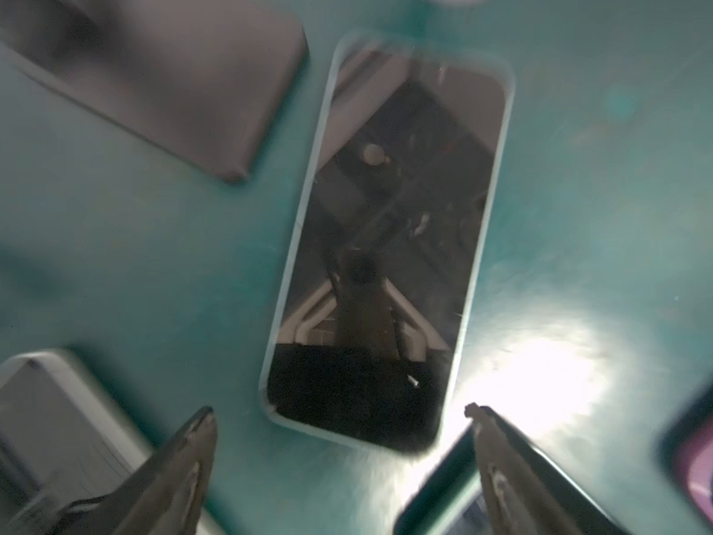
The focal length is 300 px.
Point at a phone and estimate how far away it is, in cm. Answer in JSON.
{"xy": [379, 279], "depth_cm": 12.5}
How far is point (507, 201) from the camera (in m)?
0.127
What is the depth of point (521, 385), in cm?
12.2
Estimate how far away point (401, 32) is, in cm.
13.3
